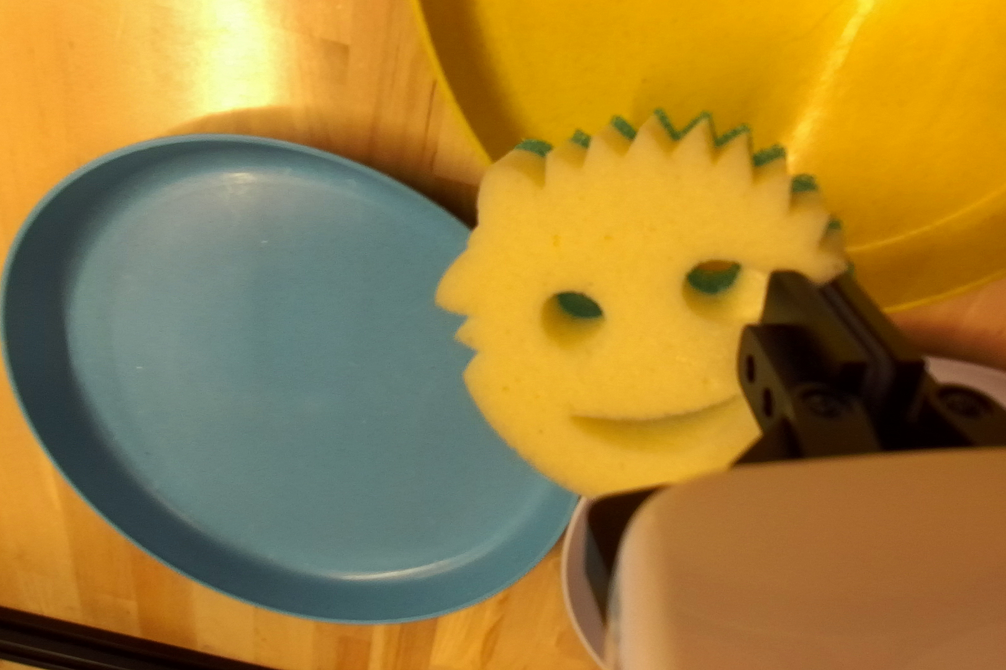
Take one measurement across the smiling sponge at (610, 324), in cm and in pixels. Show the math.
Physical size: about 9.3 cm
Edge pixels: (536, 467), (713, 129)
Size in the image = sqrt((713 - 536)^2 + (467 - 129)^2) = 382 px
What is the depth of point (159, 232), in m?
0.268
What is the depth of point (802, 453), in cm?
10.1
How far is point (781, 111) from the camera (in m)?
0.223
